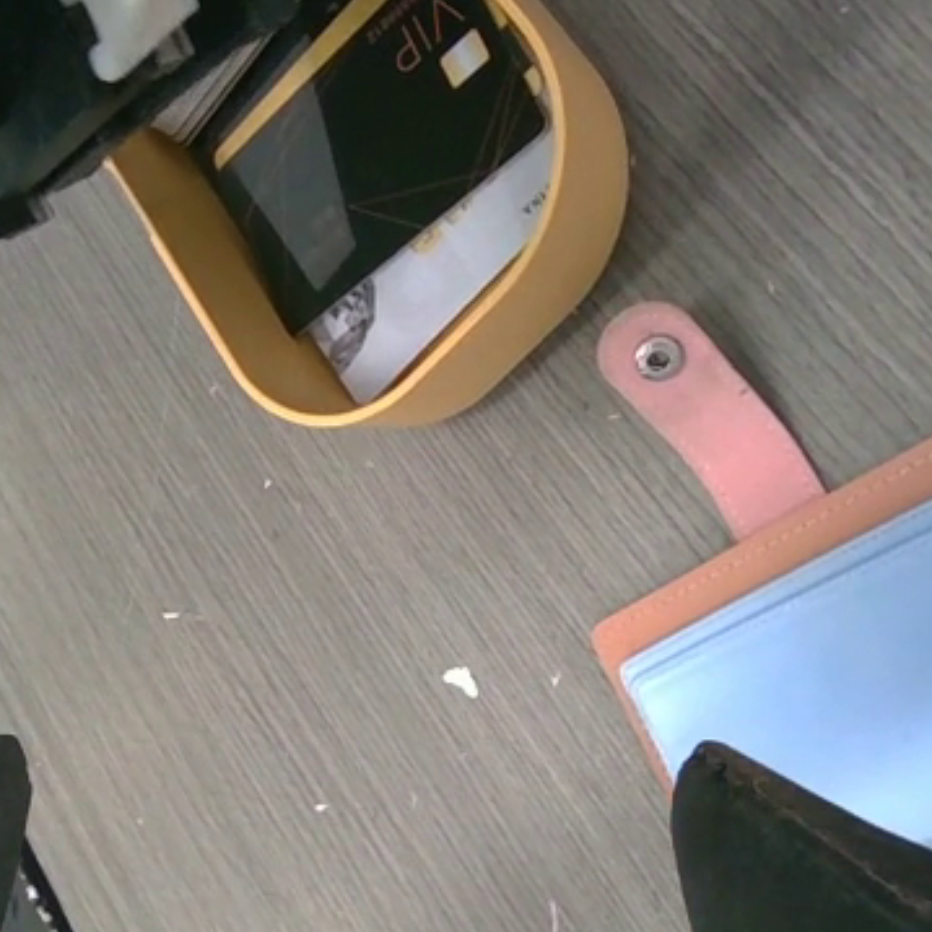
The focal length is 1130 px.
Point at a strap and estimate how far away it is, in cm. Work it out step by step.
Pixel: (663, 362)
Opposite edges: (623, 313), (785, 513)
Size in pixels = sqrt((785 - 623)^2 + (513 - 313)^2) = 257 px
Actual size ≈ 5.6 cm
Depth = focal length * actual size / size in pixels = 1130 * 5.6 / 257 = 24.6 cm
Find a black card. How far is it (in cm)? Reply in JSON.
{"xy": [403, 110], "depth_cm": 26.9}
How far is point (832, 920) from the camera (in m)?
0.100
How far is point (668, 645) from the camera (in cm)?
25.3
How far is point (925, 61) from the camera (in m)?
0.216
